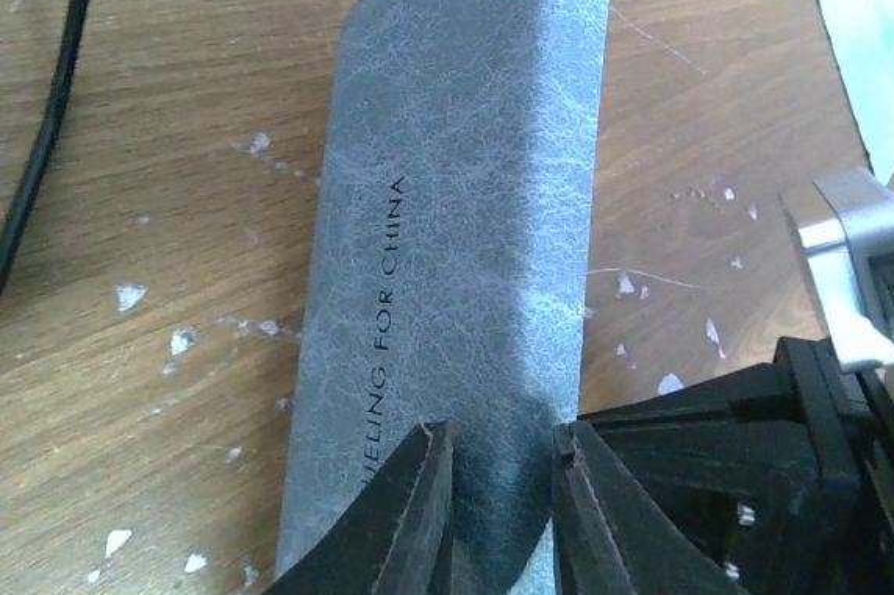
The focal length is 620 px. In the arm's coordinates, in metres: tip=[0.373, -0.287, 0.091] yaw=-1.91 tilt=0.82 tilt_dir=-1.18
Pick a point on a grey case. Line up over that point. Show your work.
Grey case: at (449, 272)
Going straight down, the gripper lands at: (502, 460)
Gap right in the picture ≈ -0.005 m
Gap up in the picture ≈ 0.029 m
Picture right, in the arm's axes = (cos(yaw), sin(yaw)) = (cos(-1.91), sin(-1.91)) = (-0.333, -0.943)
Picture up, in the arm's axes = (-sin(yaw), cos(yaw)) = (0.943, -0.333)
Move = gap right * picture right + gap up * picture up = -0.005 * (-0.333, -0.943) + 0.029 * (0.943, -0.333) = (0.029, -0.005) m
Goal = tip + move = (0.373, -0.287) + (0.029, -0.005) = (0.402, -0.292) m
Distance to move = sqrt(0.029^2 + (-0.005)^2) = 0.029 m
Lined up already (within 0.02 m)? 0.029 >= 0.02, so no
